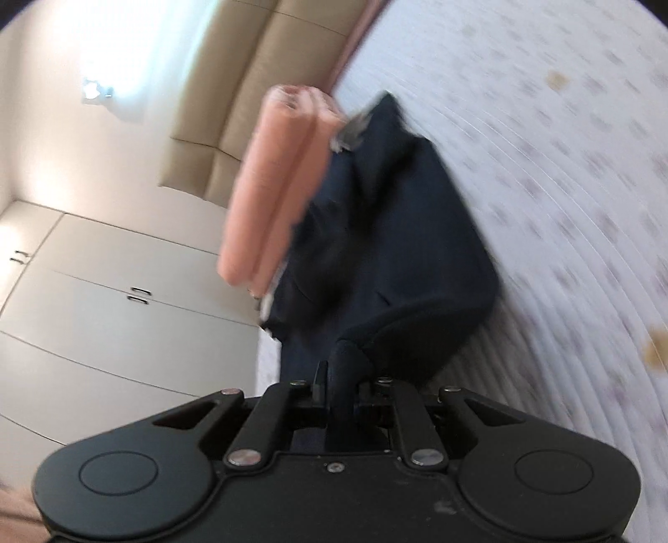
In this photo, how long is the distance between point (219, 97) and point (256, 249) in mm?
704

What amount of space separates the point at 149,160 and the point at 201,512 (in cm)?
176.8

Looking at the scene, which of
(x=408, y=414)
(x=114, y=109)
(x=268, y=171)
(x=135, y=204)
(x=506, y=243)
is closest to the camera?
(x=408, y=414)

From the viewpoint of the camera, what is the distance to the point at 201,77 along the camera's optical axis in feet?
3.048

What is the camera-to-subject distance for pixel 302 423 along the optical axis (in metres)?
0.095

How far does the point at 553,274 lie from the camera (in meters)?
0.182

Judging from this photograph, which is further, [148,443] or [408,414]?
[408,414]

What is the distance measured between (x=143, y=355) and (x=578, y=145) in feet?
5.305

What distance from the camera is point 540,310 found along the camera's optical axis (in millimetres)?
184

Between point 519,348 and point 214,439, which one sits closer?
point 214,439

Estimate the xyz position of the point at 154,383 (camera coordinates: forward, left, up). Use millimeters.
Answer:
(1212, 849, -429)

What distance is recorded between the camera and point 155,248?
1.625m

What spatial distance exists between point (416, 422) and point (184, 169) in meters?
1.448

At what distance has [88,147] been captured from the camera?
114.4 centimetres

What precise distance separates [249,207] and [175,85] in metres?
0.952

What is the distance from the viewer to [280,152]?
0.661 meters

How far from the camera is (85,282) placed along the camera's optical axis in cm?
125.0

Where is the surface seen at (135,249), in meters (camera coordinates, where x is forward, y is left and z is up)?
(1.537, 1.196, 0.245)

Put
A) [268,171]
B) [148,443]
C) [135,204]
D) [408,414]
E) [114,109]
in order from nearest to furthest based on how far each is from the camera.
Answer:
[148,443] → [408,414] → [268,171] → [114,109] → [135,204]

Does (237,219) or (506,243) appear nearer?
(506,243)

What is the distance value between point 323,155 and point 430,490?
2.385ft

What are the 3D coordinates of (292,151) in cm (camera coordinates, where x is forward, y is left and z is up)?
(66.5, 10.5, 32.4)

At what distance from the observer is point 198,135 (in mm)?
1106
